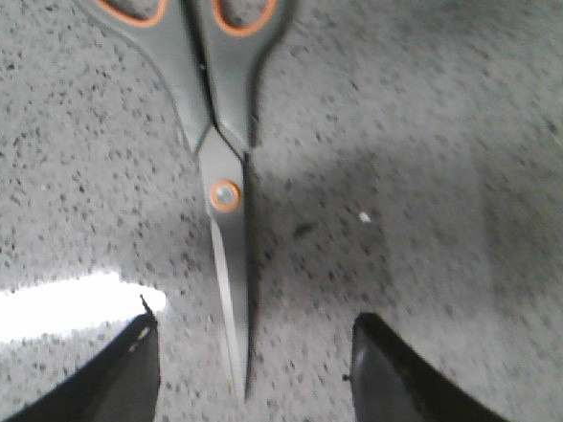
finger-to-scissors at [223, 144] gap: 8 cm
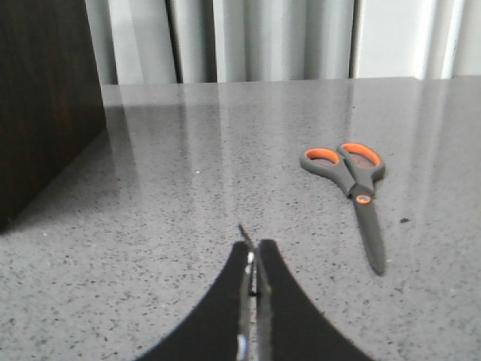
finger-to-scissors at [357, 192] gap: 21 cm
